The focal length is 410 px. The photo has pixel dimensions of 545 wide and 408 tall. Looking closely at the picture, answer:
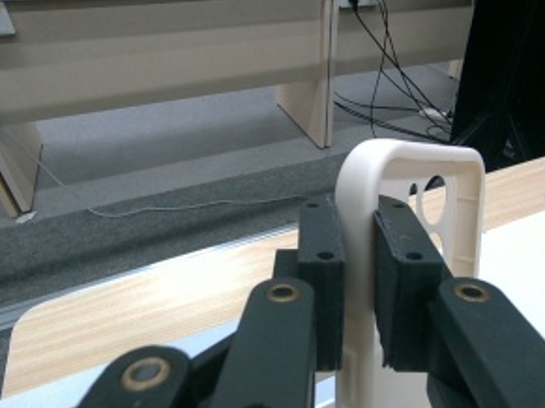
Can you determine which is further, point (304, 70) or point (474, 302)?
point (304, 70)

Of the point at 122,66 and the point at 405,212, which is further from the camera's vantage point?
the point at 122,66

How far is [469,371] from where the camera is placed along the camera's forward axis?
5.6 centimetres

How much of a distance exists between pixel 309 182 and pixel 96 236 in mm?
782

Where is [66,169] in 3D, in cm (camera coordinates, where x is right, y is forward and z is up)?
(-84.4, 177.7, 14.4)

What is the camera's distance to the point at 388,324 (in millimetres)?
80

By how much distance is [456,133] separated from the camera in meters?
1.416

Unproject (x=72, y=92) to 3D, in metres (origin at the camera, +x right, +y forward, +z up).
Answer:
(-0.643, 1.386, 0.362)

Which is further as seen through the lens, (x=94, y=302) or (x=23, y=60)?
(x=23, y=60)

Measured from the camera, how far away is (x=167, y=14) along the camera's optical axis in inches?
52.28

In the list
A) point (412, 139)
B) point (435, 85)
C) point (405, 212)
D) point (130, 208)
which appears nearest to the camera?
point (405, 212)

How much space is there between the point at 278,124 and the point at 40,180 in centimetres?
104.1

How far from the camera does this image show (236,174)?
66.09 inches

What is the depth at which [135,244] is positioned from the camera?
138.6 centimetres

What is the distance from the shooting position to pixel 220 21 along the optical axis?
1.385m

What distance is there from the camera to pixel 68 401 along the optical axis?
0.872 feet

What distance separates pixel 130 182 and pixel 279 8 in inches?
34.45

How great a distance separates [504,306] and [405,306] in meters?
0.018

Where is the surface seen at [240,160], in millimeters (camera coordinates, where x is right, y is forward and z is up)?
(-132, 1774, 190)

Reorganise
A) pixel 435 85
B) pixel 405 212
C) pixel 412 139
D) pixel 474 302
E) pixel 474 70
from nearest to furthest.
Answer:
1. pixel 474 302
2. pixel 405 212
3. pixel 474 70
4. pixel 412 139
5. pixel 435 85

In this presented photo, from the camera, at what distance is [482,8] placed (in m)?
1.152

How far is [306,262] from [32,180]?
184.4 cm

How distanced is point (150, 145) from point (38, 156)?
0.447m
